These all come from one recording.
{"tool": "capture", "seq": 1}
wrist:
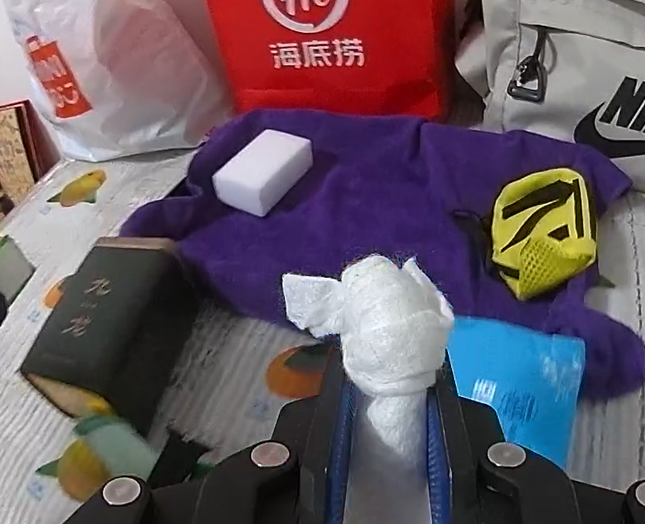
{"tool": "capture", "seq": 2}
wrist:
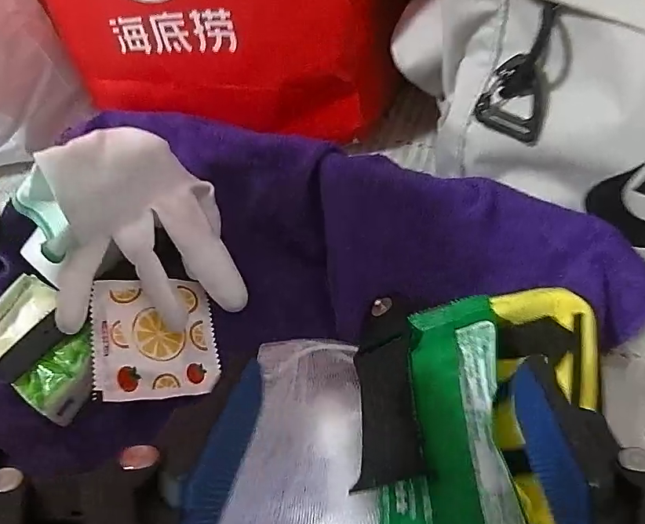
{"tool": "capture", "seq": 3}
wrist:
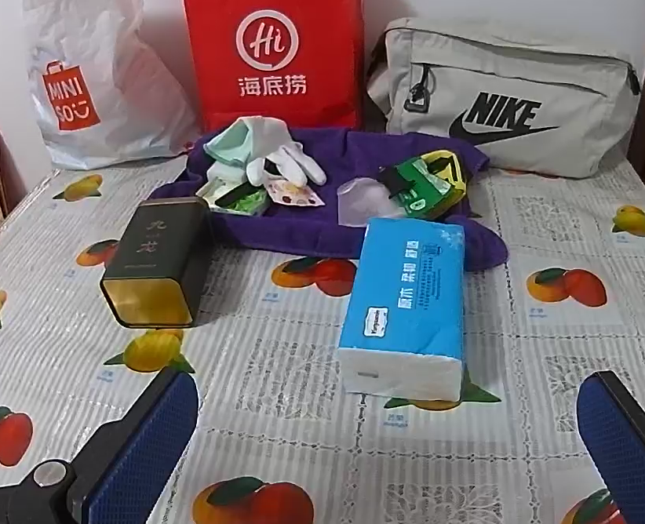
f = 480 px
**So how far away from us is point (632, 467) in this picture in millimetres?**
75

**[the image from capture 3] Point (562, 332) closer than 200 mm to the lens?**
Nope

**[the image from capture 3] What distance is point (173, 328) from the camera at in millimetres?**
434

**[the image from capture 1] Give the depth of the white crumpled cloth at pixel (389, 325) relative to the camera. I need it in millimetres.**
98

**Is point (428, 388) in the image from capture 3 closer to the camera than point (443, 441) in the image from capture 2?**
Nope

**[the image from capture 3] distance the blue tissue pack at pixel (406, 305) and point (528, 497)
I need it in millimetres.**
166

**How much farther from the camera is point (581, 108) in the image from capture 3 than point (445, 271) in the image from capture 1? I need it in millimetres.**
209

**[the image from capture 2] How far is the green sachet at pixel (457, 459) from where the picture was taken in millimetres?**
144

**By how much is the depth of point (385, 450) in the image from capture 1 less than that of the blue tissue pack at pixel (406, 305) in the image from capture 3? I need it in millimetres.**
253

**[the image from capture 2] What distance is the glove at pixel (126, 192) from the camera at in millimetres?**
228

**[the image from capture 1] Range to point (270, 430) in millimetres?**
275

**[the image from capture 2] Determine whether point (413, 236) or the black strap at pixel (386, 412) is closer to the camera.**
black strap at pixel (386, 412)

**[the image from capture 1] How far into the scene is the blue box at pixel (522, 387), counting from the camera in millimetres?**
197

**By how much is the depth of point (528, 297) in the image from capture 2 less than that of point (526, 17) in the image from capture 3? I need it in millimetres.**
445

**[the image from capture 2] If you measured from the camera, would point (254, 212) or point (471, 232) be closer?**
point (471, 232)

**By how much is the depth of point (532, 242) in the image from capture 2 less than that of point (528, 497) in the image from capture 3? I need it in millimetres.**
73

